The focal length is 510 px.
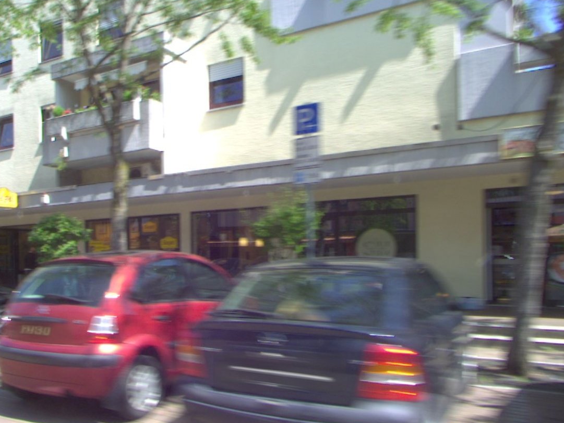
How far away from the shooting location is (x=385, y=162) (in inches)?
410

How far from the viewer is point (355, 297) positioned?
141 inches

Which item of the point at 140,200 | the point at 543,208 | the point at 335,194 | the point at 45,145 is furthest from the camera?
the point at 45,145

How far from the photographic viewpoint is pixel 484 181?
11.7m

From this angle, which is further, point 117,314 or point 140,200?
point 140,200

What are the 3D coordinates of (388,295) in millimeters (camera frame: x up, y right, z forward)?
(-510, 653, 3297)

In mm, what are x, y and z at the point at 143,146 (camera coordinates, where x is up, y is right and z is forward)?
(1689, -3713, 13482)

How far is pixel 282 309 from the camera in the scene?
3.74 m

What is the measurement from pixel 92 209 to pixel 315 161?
10.8 meters

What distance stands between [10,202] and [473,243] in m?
12.4

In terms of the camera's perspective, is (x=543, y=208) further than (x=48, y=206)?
No

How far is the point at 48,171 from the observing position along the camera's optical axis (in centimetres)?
1708

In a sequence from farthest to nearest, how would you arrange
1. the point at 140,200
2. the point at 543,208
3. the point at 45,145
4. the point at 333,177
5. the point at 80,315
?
1. the point at 45,145
2. the point at 140,200
3. the point at 333,177
4. the point at 543,208
5. the point at 80,315

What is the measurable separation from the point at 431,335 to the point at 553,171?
3.49 meters

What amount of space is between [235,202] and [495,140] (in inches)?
263

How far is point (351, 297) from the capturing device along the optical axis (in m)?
3.58

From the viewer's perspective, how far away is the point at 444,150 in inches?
395

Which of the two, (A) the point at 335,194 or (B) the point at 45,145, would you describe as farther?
(B) the point at 45,145

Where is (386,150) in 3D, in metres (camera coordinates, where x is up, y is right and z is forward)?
(1.33, 2.37, 12.55)

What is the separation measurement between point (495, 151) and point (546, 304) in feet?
11.4

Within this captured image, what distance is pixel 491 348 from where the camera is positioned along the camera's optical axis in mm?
8240

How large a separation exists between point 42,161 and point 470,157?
547 inches

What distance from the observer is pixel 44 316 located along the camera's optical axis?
14.3 ft
